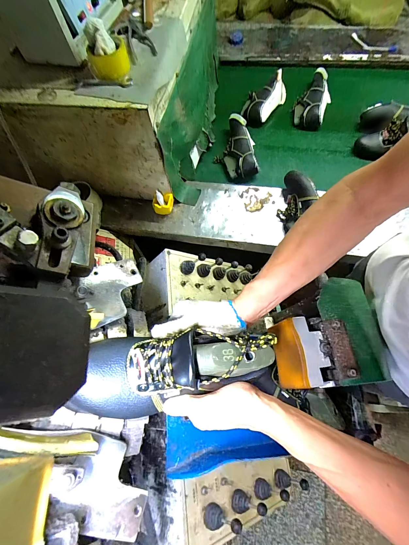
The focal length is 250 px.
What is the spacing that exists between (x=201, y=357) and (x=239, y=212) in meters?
0.666

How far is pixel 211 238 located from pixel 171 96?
1.371 ft

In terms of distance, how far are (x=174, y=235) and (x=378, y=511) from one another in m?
0.769

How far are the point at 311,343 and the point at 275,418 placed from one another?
12.4 centimetres

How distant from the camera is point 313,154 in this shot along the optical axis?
1014mm

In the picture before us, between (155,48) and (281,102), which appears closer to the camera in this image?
(155,48)

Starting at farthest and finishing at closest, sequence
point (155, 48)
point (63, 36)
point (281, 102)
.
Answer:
point (281, 102), point (155, 48), point (63, 36)

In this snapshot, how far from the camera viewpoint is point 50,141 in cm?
73.4

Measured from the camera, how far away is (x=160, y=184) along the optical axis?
82.0 centimetres

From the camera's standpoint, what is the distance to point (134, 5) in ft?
2.506

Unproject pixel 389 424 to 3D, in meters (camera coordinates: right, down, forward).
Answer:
(0.882, 0.724, 1.206)

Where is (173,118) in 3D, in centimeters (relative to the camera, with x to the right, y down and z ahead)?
(-9.2, -45.3, 74.4)

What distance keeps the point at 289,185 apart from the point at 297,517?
138.5 cm

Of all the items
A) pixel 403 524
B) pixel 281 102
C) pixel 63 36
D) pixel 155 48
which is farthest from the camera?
pixel 281 102

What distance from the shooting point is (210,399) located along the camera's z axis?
320 millimetres

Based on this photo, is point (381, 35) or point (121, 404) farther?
point (381, 35)

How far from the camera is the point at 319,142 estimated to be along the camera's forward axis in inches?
40.71

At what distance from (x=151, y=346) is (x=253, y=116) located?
1062 millimetres

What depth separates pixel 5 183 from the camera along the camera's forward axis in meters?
0.296

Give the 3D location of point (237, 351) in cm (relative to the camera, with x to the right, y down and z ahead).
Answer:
(4.0, 9.6, 30.8)

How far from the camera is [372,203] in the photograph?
1.048 feet

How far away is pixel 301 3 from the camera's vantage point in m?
1.570
